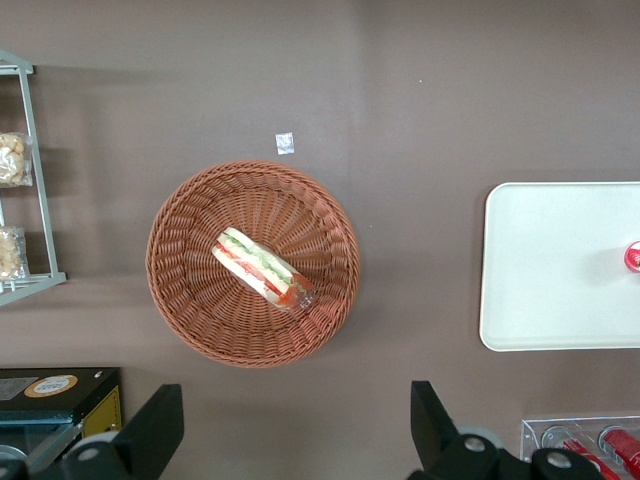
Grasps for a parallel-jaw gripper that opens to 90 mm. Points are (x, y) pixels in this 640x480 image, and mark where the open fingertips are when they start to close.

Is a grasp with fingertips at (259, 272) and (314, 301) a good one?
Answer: No

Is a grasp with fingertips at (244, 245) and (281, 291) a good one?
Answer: No

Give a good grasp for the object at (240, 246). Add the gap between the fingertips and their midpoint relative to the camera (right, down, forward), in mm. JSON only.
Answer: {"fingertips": [[249, 299], [278, 239]], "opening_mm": 89, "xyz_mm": [-78, 32, 512]}

